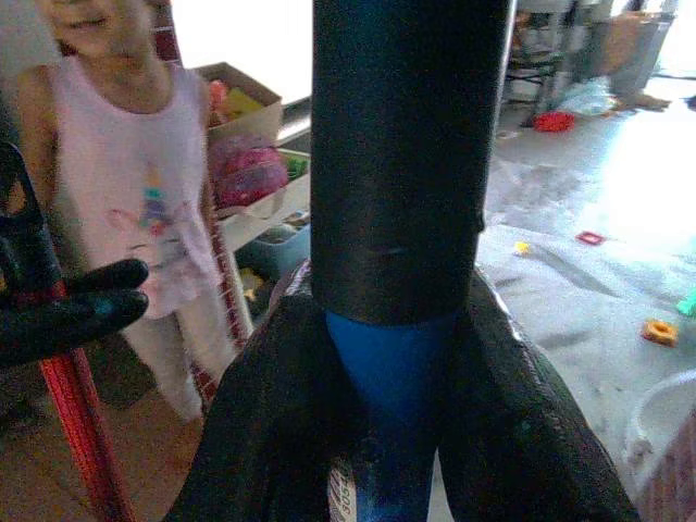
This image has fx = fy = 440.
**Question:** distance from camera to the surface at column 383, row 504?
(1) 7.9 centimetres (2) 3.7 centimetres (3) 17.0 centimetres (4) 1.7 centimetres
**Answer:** 1

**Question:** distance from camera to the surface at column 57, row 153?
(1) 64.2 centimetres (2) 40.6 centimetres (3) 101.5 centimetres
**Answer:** 1

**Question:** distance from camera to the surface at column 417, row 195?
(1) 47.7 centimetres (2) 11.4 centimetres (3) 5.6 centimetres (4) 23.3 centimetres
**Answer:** 3

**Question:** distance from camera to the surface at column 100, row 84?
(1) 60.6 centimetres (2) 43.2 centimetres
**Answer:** 1

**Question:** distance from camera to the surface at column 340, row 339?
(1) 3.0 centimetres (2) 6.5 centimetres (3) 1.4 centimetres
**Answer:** 2

